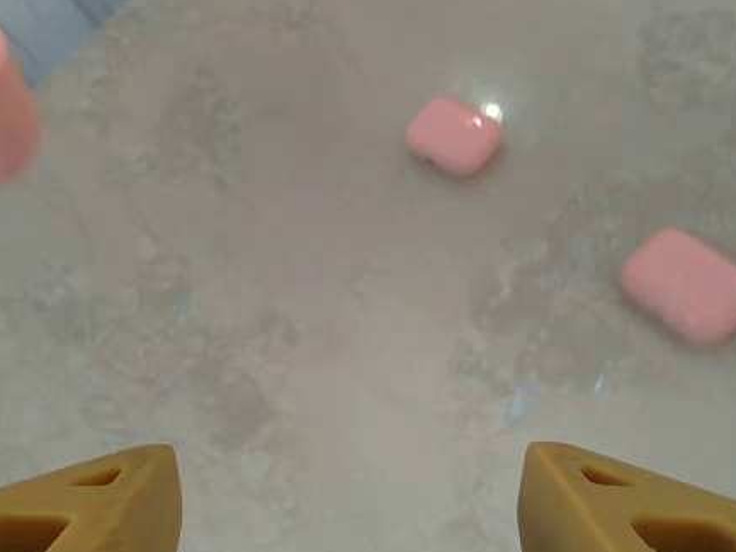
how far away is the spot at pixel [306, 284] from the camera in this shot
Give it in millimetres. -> It's roughly 427 mm from the lens.
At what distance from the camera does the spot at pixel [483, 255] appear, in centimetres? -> Roughly 39.8 cm.
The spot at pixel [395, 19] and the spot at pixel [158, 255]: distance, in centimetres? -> approx 25.5 cm
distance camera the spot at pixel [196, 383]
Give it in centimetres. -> That's 41.9 cm.
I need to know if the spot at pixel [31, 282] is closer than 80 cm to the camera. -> Yes.
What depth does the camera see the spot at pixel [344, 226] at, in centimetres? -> About 43.8 cm.
